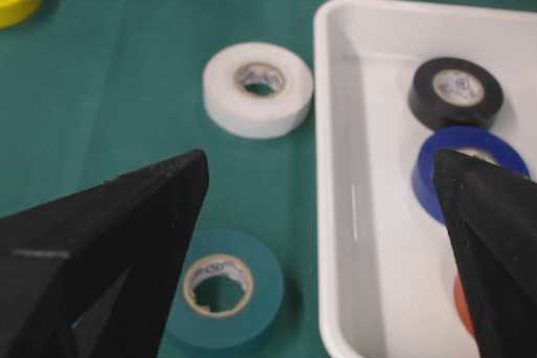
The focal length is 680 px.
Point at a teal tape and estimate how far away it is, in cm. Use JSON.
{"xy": [207, 337], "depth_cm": 34.6}
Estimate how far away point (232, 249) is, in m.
0.38
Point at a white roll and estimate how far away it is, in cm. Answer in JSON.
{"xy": [249, 114], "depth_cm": 44.6}
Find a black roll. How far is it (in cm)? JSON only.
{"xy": [452, 93], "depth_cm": 49.3}
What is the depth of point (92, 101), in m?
0.46
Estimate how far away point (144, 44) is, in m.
0.50
